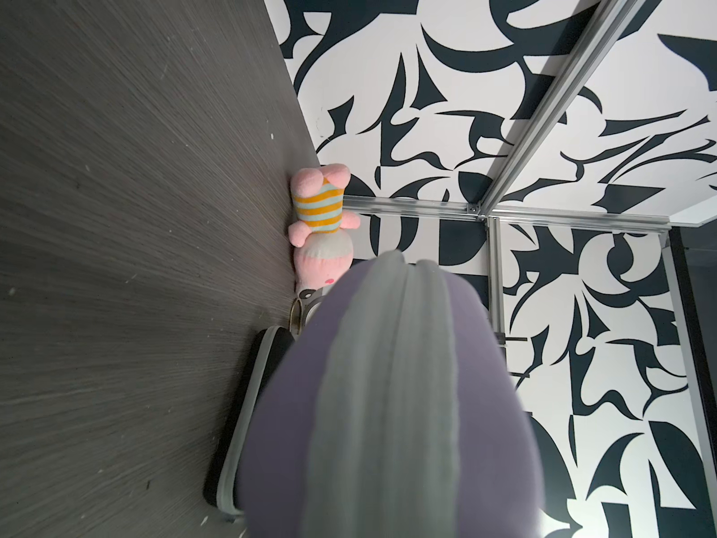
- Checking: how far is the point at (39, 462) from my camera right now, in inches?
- 6.4 in
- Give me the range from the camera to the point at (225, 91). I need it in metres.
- 0.285 m
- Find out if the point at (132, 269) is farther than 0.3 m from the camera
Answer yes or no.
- No
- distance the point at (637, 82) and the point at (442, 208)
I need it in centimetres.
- 46.6 cm
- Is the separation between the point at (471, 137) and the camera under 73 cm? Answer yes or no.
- Yes
